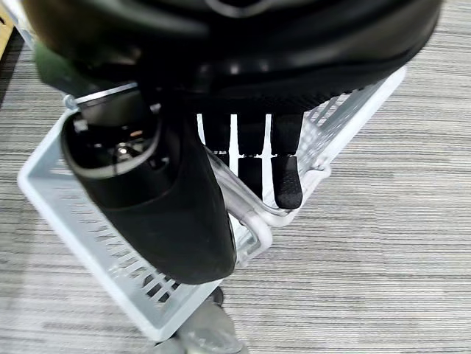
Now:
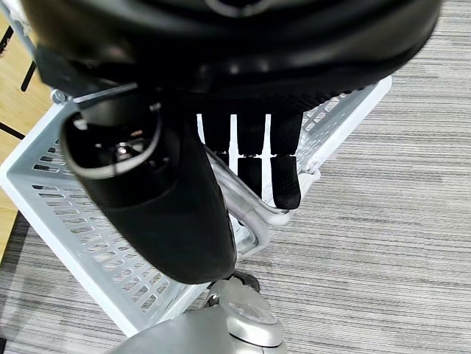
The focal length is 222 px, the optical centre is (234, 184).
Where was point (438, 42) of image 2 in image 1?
hidden
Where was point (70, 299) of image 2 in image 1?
[10, 327]
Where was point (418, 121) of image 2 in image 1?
[371, 119]
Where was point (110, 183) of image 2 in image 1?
on the gripper
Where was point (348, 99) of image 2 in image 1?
hidden
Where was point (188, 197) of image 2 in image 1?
on the gripper
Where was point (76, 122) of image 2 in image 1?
on the gripper
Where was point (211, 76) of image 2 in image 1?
on the gripper
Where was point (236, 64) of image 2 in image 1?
on the gripper
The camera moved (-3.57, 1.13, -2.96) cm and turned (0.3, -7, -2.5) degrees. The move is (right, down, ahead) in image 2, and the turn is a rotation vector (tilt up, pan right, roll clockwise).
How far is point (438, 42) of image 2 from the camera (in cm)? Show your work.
Match in image 1: hidden, so can't triangulate
Estimated depth ≈ 74.3 cm
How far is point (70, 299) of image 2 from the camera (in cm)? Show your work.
Match in image 1: (10, 327)
Lens distortion: too large to triangulate
Estimated depth ≈ 63.2 cm
